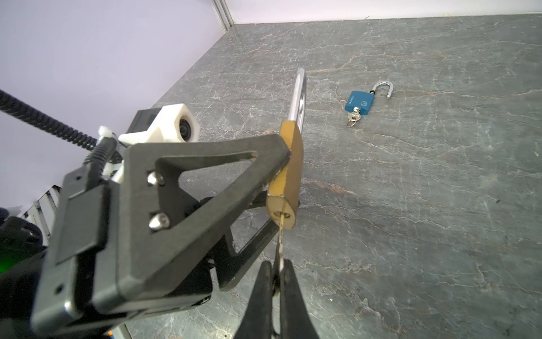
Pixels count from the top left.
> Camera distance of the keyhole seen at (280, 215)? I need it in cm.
10.7 centimetres
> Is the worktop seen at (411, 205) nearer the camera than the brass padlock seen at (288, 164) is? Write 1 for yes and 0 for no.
0
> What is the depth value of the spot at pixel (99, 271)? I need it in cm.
6.8 centimetres
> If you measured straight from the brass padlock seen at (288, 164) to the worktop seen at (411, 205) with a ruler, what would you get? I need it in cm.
20.7 centimetres
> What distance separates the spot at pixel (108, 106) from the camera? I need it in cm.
52.9 centimetres
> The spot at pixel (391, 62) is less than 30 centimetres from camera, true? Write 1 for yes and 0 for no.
0
